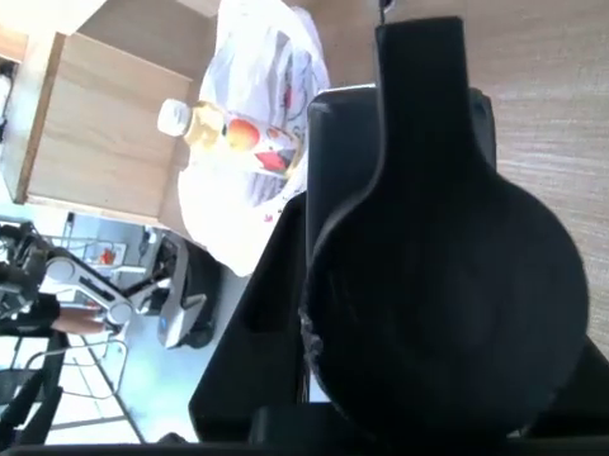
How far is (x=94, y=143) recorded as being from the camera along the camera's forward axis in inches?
35.13

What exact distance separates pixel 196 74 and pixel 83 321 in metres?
2.831

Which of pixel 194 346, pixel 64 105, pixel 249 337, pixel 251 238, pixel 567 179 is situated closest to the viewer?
pixel 249 337

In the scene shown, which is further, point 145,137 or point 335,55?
point 145,137

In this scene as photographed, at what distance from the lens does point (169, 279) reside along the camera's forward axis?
2.266 meters

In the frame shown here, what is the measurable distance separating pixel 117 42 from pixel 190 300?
1499 millimetres

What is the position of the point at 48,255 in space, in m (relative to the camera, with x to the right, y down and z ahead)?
(-1.125, 0.120, 1.928)

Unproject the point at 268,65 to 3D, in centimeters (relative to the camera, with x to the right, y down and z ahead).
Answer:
(-5.4, -25.3, 64.2)

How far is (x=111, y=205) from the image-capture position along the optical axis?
3.072 ft

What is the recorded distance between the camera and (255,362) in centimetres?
7.6

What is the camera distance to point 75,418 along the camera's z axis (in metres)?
3.124

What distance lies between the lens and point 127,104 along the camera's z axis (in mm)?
907

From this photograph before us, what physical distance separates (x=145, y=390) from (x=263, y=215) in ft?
9.450

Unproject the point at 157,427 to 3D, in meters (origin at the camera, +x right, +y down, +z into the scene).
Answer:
(-0.908, 1.252, 2.666)

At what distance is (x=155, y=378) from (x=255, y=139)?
273.1 centimetres

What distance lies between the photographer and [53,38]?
2.689 ft

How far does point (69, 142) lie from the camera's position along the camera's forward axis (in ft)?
2.849

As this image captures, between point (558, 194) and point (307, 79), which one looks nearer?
point (558, 194)

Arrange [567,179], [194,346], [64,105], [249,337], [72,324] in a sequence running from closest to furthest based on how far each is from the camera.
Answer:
[249,337]
[567,179]
[64,105]
[194,346]
[72,324]

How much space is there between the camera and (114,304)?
2.144 metres

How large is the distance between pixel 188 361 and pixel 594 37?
2568 mm

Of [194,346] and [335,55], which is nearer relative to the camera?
[335,55]

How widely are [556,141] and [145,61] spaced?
0.840 metres
